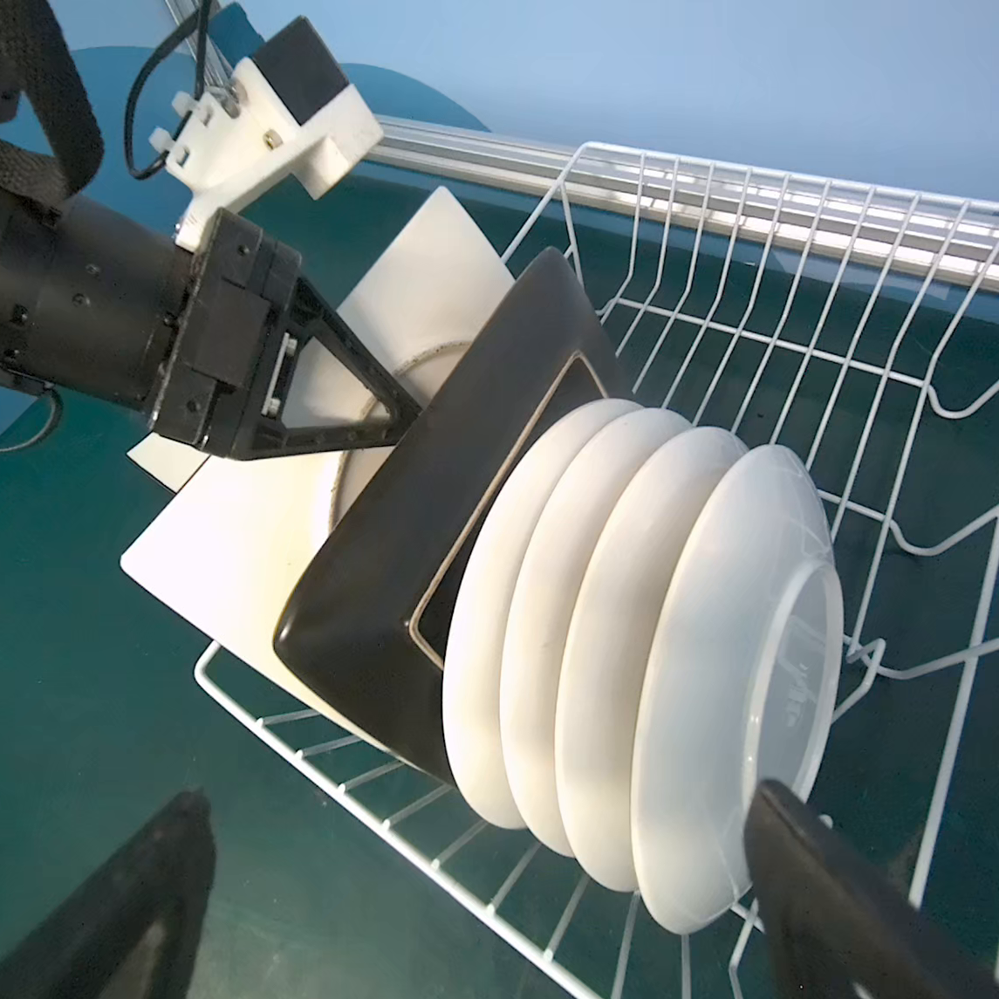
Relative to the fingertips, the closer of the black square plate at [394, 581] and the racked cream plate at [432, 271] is the black square plate.
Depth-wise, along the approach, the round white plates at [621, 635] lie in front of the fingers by ten centimetres.
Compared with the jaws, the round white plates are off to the right.
